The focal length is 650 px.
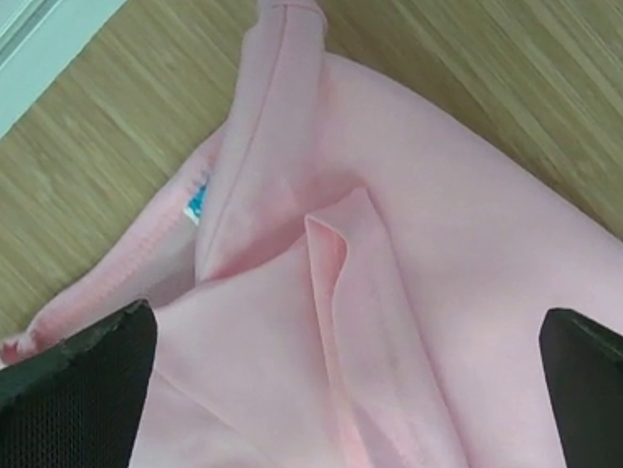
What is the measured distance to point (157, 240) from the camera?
0.839ft

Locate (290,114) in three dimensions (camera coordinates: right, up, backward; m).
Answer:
(-0.007, 0.043, -0.238)

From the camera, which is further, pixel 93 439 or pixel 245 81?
pixel 245 81

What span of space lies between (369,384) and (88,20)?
0.562 feet

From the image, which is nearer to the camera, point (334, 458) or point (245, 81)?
point (245, 81)

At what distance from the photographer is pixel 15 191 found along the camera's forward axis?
0.26 metres

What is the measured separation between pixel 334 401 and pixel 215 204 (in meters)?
0.09

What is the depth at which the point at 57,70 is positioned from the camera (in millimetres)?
252

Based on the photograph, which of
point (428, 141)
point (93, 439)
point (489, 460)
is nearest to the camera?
point (93, 439)

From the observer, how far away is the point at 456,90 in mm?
226

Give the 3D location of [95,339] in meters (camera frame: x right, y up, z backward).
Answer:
(-0.040, -0.020, -0.123)

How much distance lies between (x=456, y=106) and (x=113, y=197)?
134mm

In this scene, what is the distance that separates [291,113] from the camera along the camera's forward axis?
238mm

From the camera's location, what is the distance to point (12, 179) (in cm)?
26.1

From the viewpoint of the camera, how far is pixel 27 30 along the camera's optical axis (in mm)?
253

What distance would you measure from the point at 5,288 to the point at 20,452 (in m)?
0.20

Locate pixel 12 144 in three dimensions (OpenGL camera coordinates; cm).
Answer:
(-11.4, 3.4, -25.8)

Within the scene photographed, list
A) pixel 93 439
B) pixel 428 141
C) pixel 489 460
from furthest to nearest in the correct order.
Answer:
1. pixel 489 460
2. pixel 428 141
3. pixel 93 439

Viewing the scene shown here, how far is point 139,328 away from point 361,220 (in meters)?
0.11

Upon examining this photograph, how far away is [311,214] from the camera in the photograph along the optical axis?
0.799 ft

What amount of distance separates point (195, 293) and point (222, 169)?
0.05 meters

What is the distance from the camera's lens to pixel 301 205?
0.24m

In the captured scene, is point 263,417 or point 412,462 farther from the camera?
point 263,417
